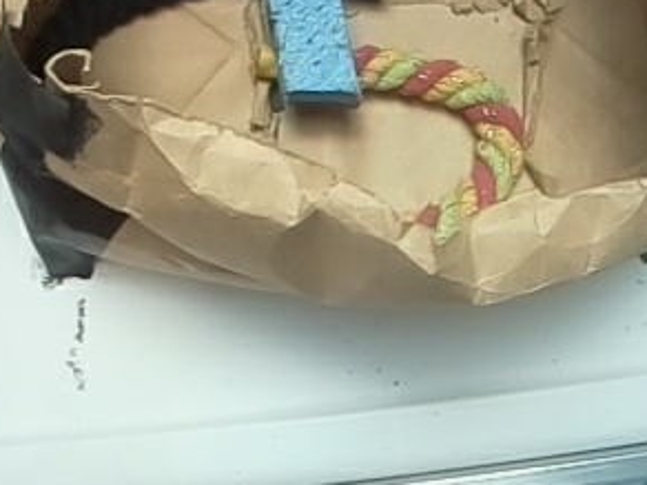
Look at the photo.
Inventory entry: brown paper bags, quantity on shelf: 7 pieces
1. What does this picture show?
An open brown paper bag on a white surface, with a blue block-shaped object and a multicolored twisted rope inside it.
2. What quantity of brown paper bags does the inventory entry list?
The entry lists 7 pieces.
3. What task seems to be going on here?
Items seem to be being put into or taken out of a paper bag.
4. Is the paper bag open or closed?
Open
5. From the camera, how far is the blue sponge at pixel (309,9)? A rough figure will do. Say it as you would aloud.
eleven inches
